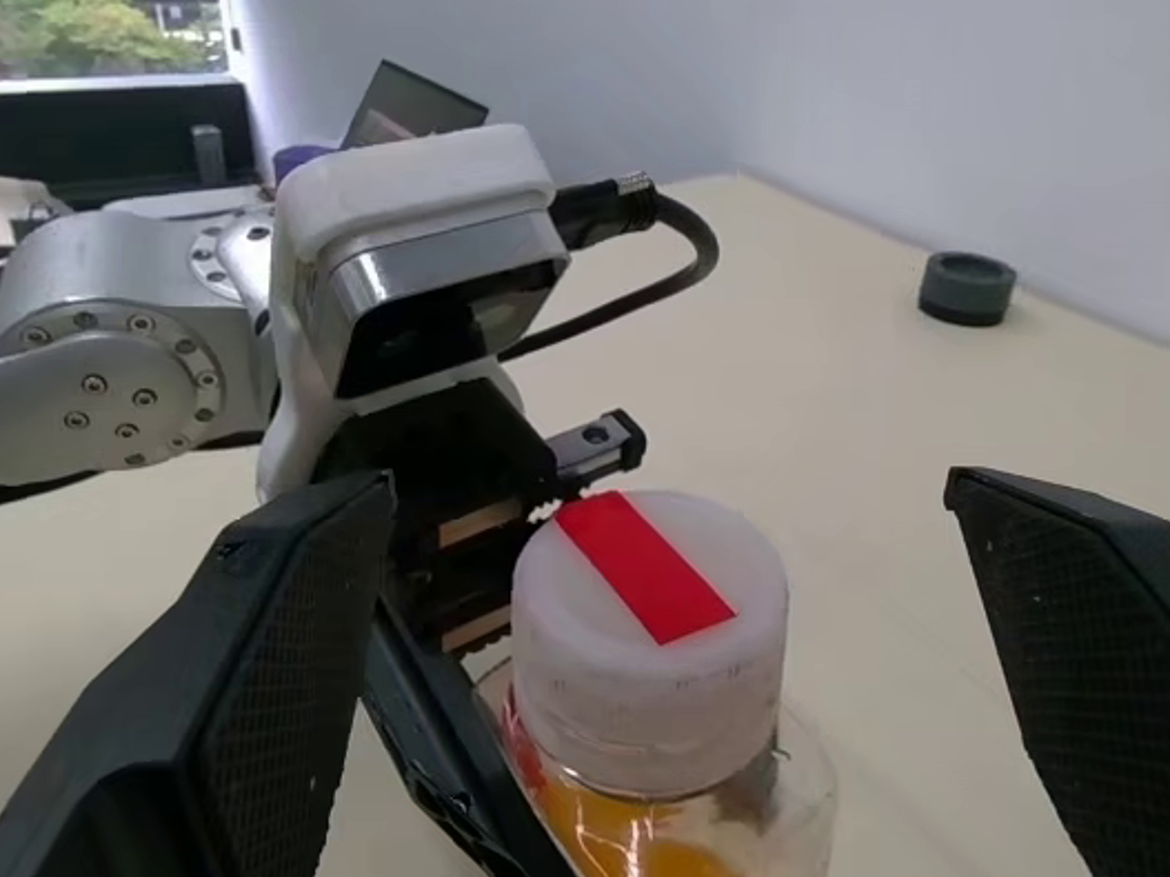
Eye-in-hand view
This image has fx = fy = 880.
Q1. How wide does the white cap seen at column 649, row 633 measure? I need it in mm.
A1. The white cap seen at column 649, row 633: about 37 mm.

Q2. What's the depth of the white cap seen at column 649, row 633 in this frame? I need it in mm.
A2. Around 115 mm.

